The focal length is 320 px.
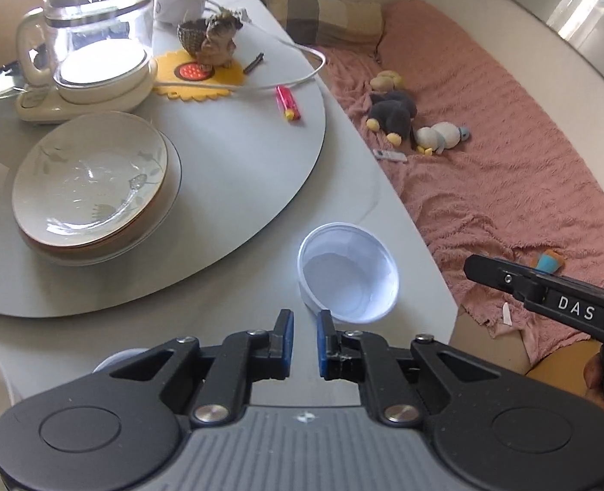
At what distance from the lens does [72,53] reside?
1.078ft

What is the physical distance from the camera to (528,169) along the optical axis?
106.4 centimetres

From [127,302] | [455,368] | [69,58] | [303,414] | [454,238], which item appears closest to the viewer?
[303,414]

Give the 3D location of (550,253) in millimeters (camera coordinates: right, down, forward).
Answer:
(931, 32, 969)

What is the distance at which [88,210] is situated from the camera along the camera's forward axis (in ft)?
0.94

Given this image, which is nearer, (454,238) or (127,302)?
(127,302)

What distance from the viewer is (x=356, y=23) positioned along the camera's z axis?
148.5cm

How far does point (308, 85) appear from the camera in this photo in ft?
1.82

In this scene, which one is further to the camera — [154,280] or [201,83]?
[201,83]

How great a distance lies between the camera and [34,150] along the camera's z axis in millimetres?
273

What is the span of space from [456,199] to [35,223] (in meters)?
1.24

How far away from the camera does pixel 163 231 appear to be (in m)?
0.33

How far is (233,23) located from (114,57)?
0.657 feet

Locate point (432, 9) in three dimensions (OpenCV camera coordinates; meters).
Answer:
(0.740, -1.346, 1.397)

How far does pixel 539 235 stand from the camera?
1019 millimetres

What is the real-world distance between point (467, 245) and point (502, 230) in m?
0.28

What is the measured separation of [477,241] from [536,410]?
1.14 metres
